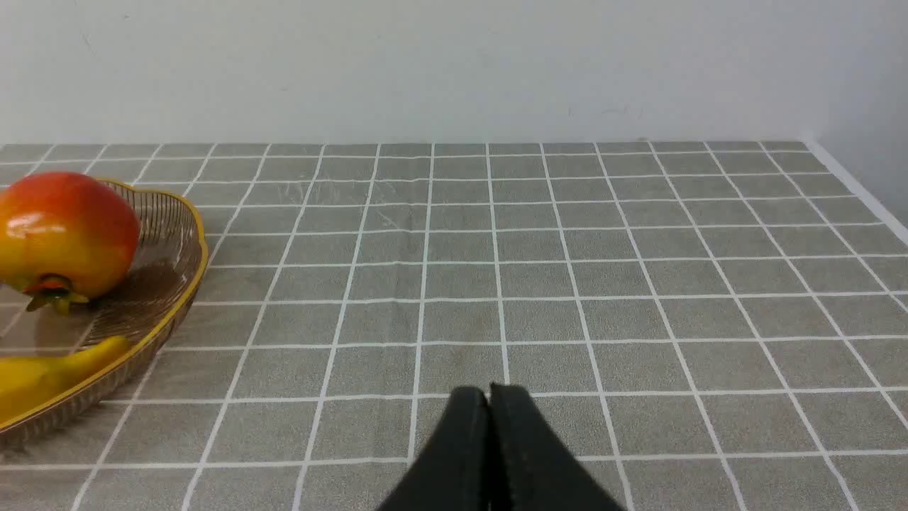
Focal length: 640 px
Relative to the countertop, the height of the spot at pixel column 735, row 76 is 0.061m.
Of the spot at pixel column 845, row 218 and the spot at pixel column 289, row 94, the spot at pixel column 289, row 94 is higher.
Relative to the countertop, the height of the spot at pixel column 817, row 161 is 0.000m.
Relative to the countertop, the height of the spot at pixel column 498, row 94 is 0.045m.
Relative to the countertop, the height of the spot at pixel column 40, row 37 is 0.094m.
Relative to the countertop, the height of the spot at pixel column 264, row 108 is 0.032m.
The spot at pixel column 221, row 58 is 0.076m above the countertop.
